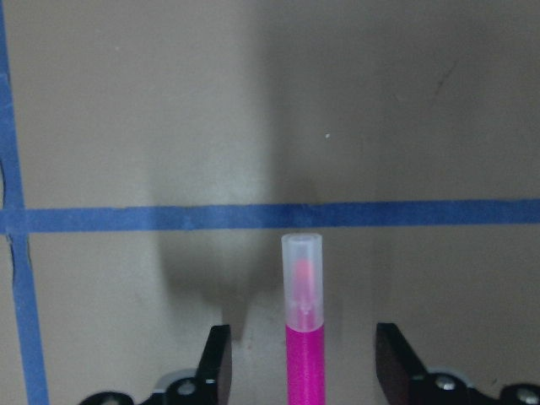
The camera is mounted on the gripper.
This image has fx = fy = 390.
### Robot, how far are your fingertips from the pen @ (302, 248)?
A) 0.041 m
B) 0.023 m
A

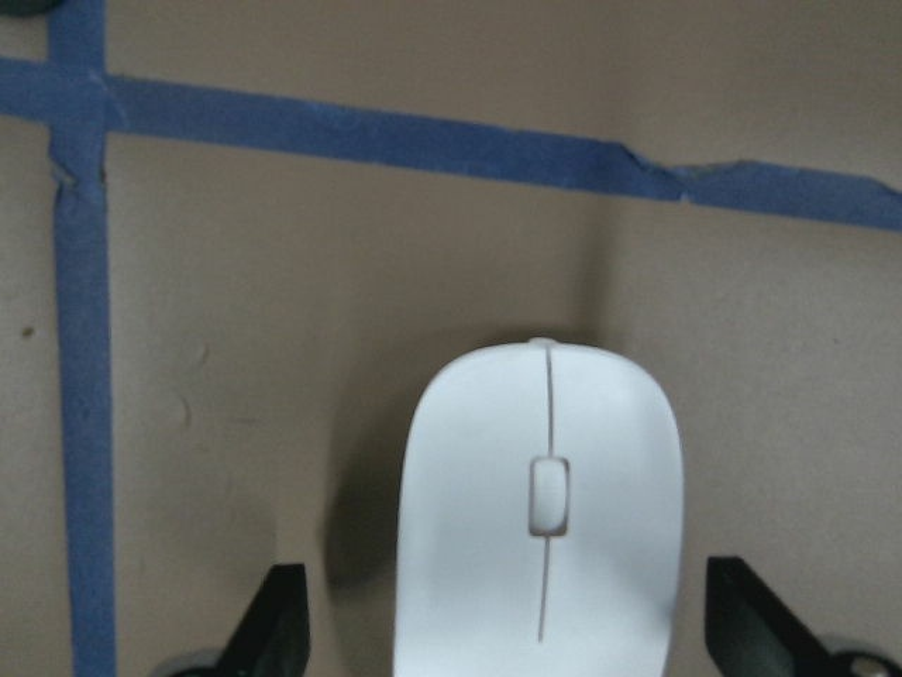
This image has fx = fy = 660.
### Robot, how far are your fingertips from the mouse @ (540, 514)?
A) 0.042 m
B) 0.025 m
A

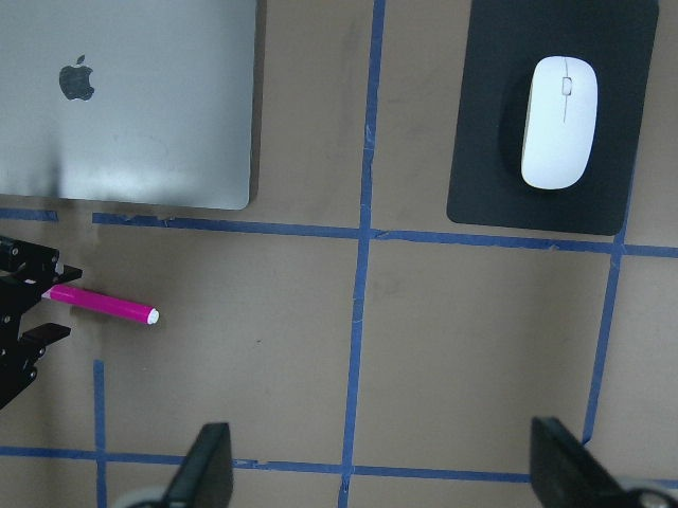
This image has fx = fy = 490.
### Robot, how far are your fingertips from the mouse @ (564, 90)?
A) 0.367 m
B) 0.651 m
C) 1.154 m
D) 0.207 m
A

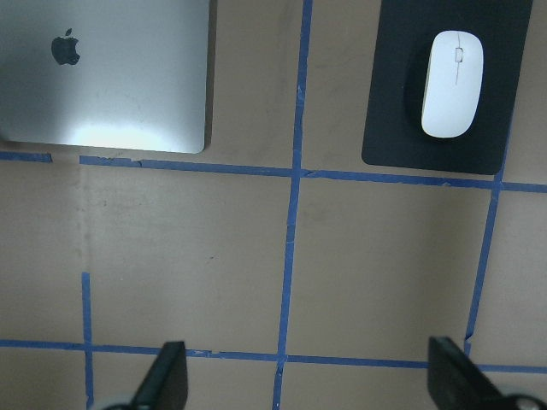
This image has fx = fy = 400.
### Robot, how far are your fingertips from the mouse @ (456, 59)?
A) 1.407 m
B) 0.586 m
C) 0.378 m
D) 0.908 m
C

